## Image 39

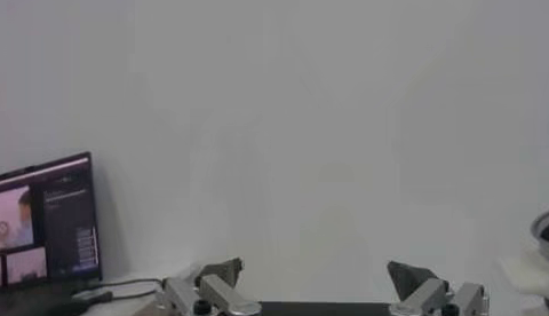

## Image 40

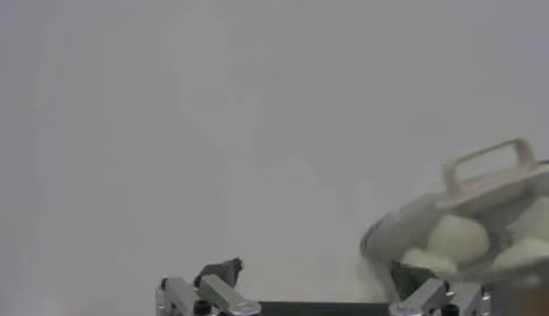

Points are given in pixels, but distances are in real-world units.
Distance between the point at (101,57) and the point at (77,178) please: roughly 20.6 cm
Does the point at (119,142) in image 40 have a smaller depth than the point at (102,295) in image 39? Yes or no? no
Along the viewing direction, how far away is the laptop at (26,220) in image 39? roughly 76.7 cm
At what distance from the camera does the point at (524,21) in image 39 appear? roughly 56.0 cm
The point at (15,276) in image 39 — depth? roughly 76.5 cm
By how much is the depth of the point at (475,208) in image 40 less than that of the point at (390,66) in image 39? 17.3 cm
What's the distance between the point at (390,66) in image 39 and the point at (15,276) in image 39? roughly 81.4 cm
